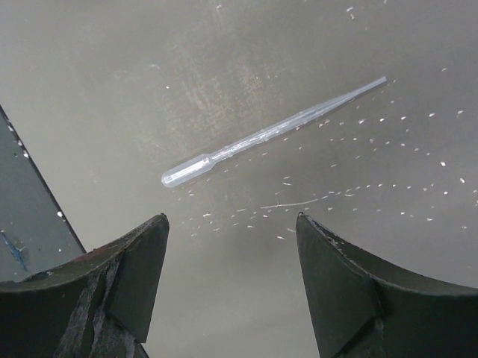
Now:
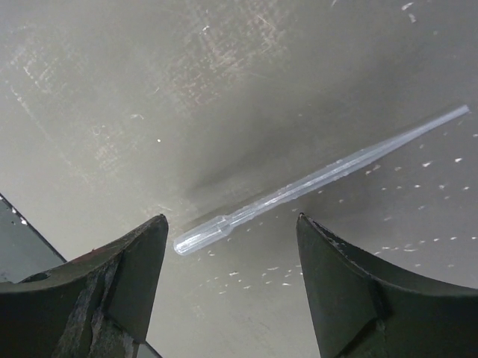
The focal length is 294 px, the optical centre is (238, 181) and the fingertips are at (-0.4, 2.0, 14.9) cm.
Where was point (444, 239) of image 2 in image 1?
[374, 186]
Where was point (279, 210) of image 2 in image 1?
[252, 152]
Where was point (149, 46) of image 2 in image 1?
[176, 14]
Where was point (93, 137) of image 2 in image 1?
[114, 80]
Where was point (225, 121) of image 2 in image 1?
[221, 75]
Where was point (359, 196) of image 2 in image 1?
[314, 145]
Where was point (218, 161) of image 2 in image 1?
[210, 107]
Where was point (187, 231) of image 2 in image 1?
[174, 167]
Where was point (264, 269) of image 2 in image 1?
[233, 211]
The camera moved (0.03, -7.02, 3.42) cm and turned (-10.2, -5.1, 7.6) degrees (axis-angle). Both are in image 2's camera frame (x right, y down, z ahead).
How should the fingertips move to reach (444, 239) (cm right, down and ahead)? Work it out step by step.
Match in image 1: (374, 186)
Lens distortion: small
Without the rotation = (374, 186) rotated by (10.2, 5.1, -7.6) degrees = (406, 111)
Shift in y = 111 - 239 = -128 px
Pixels from centre = 111 - 181 = -70 px
Depth = (focal length × move down - pixels from centre × move ahead) / shift = (294 × (-7.02) - (-70) × 3.42) / (-128) = (-2063.88 - (-239.4)) / (-128) = -1824.48 / (-128) = 14.3 cm
Right of the camera ≈ 10.2 cm
Down from the camera ≈ 2.9 cm
Offset = (right, down, depth) - fingertips = (10.2, 2.9, 14.3) - (-0.4, 2.0, 14.9) = (10.6, 0.9, -0.6) cm
Between the fingers? no
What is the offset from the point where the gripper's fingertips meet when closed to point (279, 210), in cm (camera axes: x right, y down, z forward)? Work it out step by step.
Match in image 1: (252, 152)
Lens distortion: small
Without the rotation = (252, 152) rotated by (10.2, 5.1, -7.6) degrees = (272, 94)
Shift in y = 94 - 210 = -116 px
Pixels from centre = 94 - 181 = -87 px
Depth = (focal length × move down - pixels from centre × move ahead) / shift = (294 × (-7.02) - (-87) × 3.42) / (-116) = (-2063.88 - (-297.54)) / (-116) = -1766.34 / (-116) = 15.2 cm
Right of the camera = (x - centre x) × depth / focal length = (279 - 238) × 15.2 / 294 = 2.1 cm
Down from the camera = (y - centre y) × depth / focal length = (210 - 181) × 15.2 / 294 = 1.5 cm
Offset = (right, down, depth) - fingertips = (2.1, 1.5, 15.2) - (-0.4, 2.0, 14.9) = (2.5, -0.5, 0.3) cm
Between the fingers? maybe
